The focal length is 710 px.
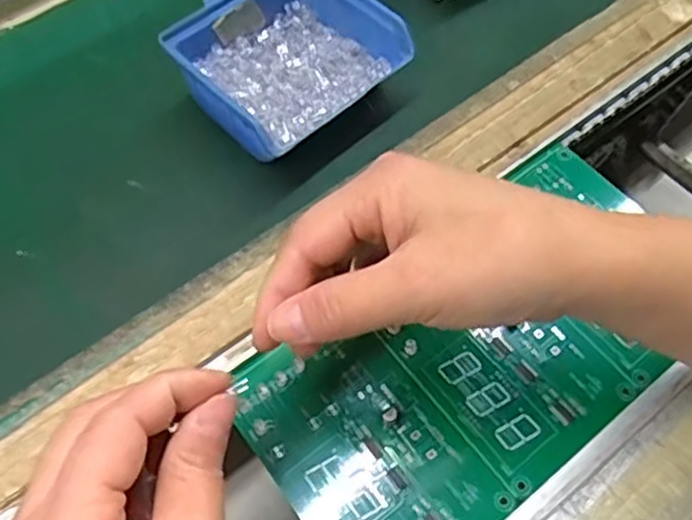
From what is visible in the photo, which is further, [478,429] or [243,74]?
[243,74]

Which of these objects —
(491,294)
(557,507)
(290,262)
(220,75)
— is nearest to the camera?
(491,294)

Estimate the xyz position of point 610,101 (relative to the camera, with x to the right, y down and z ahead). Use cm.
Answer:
(15.5, -9.2, 40.6)

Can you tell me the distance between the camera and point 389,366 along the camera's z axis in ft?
1.085

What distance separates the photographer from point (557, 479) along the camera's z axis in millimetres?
299

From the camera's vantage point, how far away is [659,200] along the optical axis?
48.6 cm

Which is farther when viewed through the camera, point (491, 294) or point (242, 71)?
point (242, 71)

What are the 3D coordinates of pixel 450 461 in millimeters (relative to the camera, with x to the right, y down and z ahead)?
(45, 87, 308)

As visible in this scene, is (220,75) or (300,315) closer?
(300,315)

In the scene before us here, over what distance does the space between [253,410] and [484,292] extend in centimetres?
13.8

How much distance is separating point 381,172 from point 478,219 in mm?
40

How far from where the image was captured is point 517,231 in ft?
0.758

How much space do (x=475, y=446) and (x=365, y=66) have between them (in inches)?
8.28

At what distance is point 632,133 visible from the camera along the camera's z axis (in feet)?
1.577

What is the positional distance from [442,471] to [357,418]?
1.70 inches

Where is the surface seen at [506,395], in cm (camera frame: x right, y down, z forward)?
(7.2, 6.1, 32.0)

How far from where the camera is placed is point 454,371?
32.7 cm

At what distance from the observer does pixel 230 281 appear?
34.4 centimetres

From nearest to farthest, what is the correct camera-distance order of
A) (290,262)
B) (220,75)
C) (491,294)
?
1. (491,294)
2. (290,262)
3. (220,75)

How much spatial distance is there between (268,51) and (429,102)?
96mm

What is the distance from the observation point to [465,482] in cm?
30.3

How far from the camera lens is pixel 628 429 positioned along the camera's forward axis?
305 mm

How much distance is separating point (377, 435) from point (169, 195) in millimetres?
171
